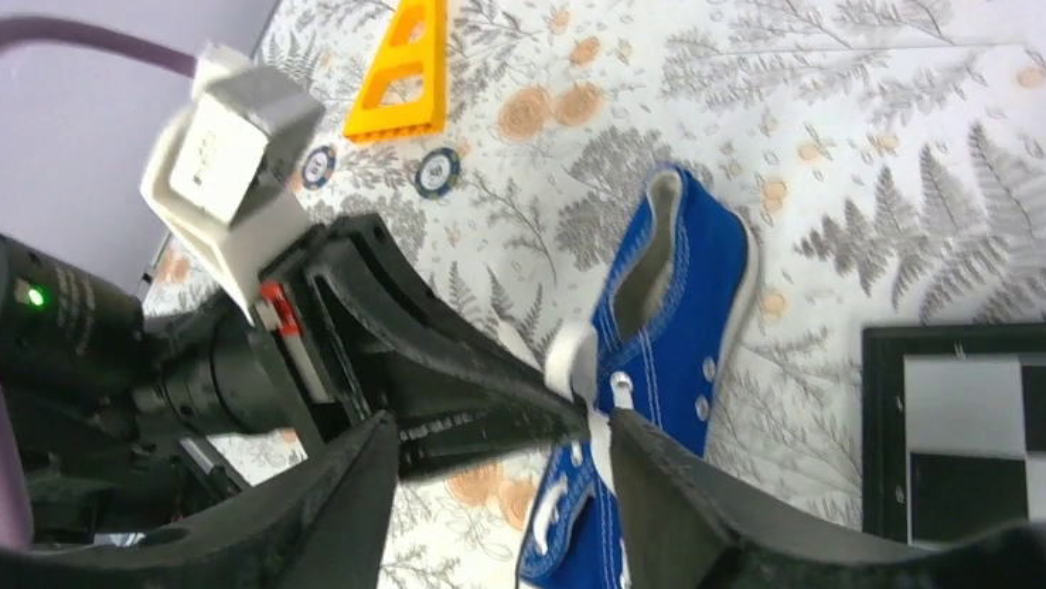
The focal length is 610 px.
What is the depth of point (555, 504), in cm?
28.4
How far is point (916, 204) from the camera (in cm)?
27.4
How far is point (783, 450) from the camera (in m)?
0.281
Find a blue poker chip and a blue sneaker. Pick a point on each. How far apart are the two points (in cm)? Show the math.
Blue poker chip: at (439, 170), depth ≈ 44.2 cm
Blue sneaker: at (651, 347), depth ≈ 26.4 cm
Offset in the image plane ≈ 16.9 cm
Depth offset = 44.2 - 26.4 = 17.8 cm
Total distance = √(offset in the image plane² + depth offset²) = √(16.9² + 17.8²) = 24.5 cm
